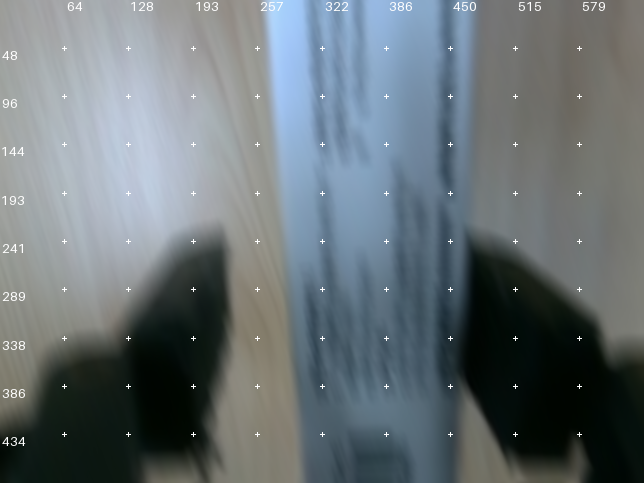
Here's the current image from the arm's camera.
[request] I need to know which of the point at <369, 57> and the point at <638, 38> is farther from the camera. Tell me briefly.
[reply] It's the point at <638, 38>.
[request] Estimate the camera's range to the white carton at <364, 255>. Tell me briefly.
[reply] Approximately 8.6 cm.
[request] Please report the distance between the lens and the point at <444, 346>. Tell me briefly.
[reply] Roughly 8.3 cm from the viewpoint.
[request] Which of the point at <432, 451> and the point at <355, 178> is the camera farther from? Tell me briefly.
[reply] The point at <432, 451>, it's more distant.
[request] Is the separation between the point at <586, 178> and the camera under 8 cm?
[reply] No
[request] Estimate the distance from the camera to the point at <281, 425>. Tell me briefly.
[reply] It's roughly 19.6 cm from the lens.
